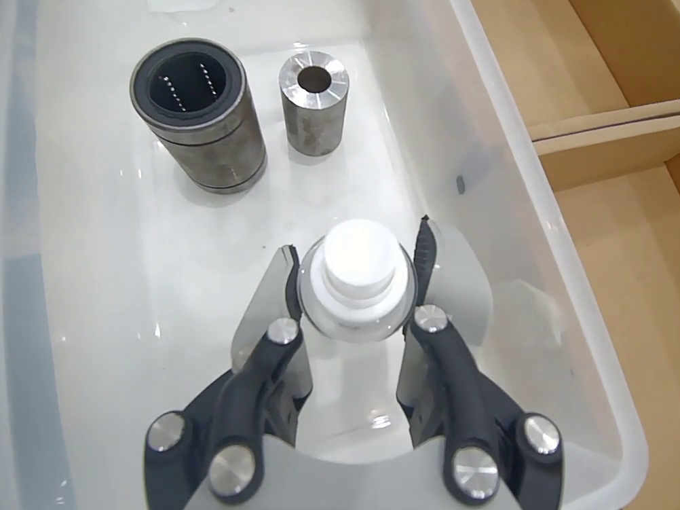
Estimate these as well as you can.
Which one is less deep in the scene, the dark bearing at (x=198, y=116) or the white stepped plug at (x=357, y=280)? It's the white stepped plug.
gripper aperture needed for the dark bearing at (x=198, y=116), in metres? I'd put it at 0.049 m.
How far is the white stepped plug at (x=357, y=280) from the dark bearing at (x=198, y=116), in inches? It's about 4.4 in.
